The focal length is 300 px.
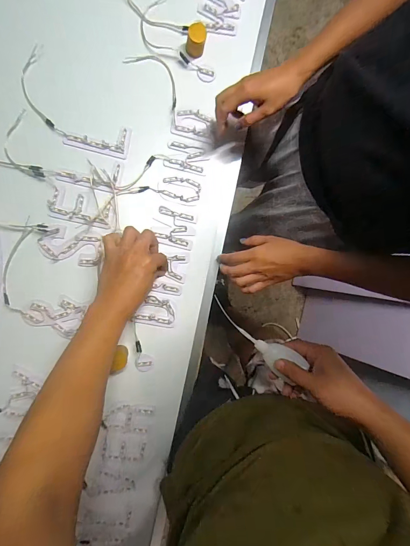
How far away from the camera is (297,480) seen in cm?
32.0

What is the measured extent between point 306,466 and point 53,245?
499 mm

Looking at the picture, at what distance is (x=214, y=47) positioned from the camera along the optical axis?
56.6cm

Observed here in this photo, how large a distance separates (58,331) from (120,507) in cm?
34.0

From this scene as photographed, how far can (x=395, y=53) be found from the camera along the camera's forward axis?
0.316 meters

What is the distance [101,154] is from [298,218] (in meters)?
0.363

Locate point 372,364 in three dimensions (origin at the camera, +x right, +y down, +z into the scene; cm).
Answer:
(62.6, 34.2, 113.0)

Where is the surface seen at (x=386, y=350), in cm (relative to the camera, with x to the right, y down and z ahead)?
(64.7, 27.8, 107.7)

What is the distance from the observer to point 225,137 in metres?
0.572

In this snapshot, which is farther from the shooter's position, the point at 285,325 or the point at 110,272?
the point at 285,325

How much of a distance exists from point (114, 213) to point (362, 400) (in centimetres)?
47.4

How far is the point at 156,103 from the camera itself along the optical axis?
553 mm

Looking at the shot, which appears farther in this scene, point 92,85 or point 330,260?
point 92,85

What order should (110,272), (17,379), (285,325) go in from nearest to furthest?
(110,272) < (17,379) < (285,325)

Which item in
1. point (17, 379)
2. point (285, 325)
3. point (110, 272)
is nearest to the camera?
point (110, 272)

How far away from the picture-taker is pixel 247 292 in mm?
535

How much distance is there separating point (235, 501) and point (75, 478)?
0.162 meters

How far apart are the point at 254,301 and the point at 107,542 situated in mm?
1034

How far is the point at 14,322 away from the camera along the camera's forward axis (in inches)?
20.26

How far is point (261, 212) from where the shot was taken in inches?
23.67

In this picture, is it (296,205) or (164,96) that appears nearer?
(296,205)

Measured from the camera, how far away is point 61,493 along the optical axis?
27.4 cm

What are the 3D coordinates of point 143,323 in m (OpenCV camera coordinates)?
(-0.110, 0.091, 0.543)
